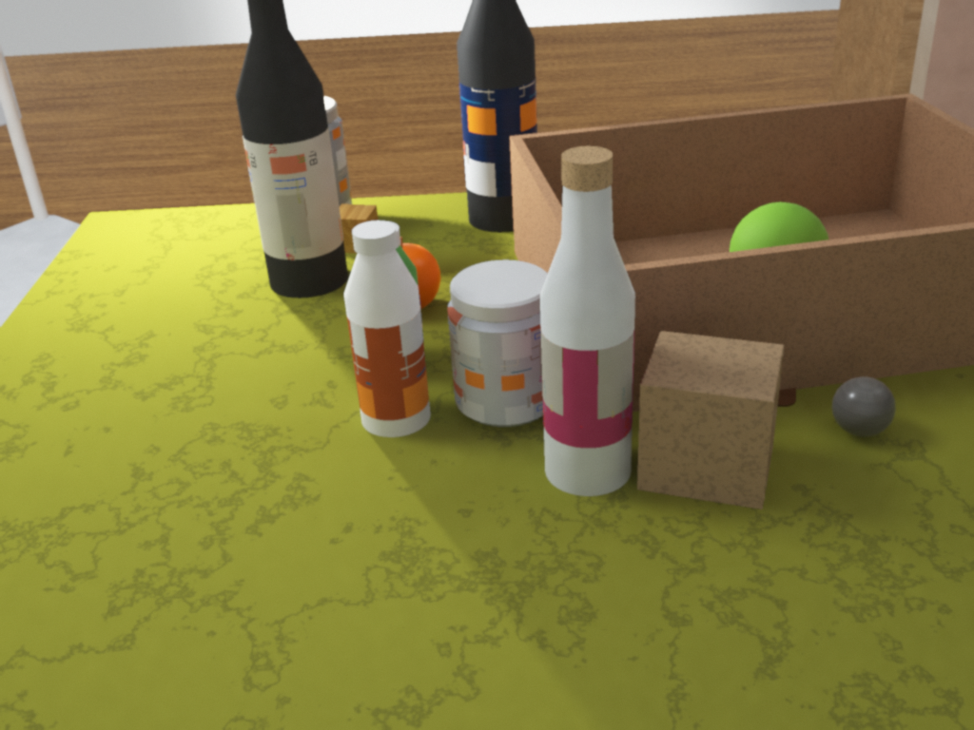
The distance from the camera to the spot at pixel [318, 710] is five hundred sixty-six millimetres.
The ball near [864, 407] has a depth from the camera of seven hundred twenty-five millimetres.
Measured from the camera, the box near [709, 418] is six hundred sixty-five millimetres away.
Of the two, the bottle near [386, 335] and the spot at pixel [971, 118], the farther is the spot at pixel [971, 118].
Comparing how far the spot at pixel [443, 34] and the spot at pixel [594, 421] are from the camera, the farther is the spot at pixel [443, 34].
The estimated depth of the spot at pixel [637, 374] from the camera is seven hundred seventy-six millimetres.
